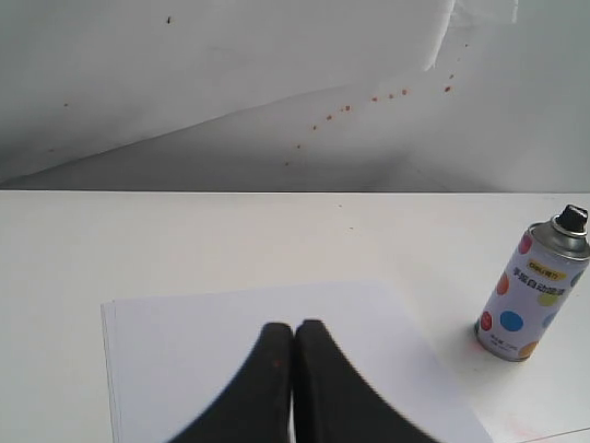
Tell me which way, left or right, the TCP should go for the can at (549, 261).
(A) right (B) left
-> A
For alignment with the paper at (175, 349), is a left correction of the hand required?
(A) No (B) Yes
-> B
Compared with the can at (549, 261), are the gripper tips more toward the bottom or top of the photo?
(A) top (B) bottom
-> B
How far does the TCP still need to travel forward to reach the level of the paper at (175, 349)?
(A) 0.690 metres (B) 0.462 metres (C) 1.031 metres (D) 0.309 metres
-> D
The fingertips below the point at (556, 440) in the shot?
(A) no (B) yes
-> A
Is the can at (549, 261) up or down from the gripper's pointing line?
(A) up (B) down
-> B
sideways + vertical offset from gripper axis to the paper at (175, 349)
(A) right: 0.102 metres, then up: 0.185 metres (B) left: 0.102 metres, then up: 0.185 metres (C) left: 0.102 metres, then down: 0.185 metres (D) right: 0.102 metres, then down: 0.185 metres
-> C
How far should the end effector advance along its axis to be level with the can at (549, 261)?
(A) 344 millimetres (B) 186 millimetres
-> A
